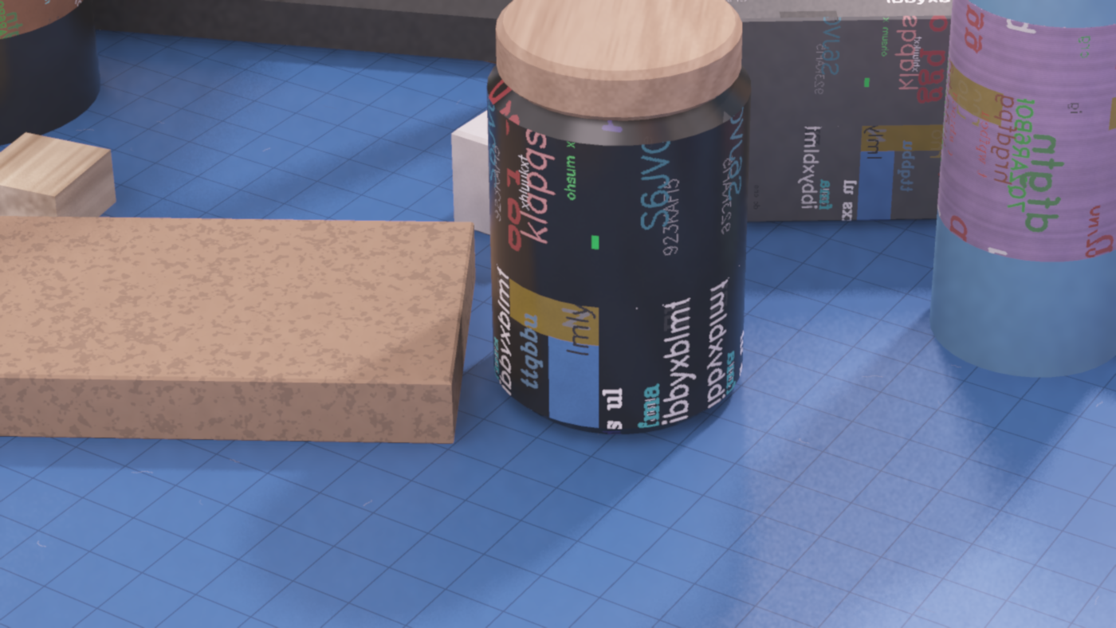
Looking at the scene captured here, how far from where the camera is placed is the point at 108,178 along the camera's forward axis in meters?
0.903

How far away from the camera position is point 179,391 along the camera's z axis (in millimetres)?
779

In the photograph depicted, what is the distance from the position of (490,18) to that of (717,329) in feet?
0.808

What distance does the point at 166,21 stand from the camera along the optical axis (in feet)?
3.325

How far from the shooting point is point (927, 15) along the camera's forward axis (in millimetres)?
853

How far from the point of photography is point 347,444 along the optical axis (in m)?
0.786

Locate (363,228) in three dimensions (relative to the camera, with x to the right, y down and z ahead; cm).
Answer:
(-6.1, -2.7, 85.0)

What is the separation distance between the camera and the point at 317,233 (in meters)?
0.848

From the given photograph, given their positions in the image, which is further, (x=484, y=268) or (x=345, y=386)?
(x=484, y=268)

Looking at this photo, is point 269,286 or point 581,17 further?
point 269,286

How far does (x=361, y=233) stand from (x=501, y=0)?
181 mm

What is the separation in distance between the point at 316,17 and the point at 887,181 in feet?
0.779

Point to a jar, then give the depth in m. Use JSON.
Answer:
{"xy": [618, 209], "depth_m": 0.743}

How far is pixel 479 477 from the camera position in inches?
30.33

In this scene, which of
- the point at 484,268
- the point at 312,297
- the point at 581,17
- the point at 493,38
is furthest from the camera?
the point at 493,38

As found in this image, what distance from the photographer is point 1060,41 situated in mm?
756

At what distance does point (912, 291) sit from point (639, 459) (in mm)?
128

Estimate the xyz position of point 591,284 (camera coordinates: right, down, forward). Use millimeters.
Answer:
(9, -8, 757)
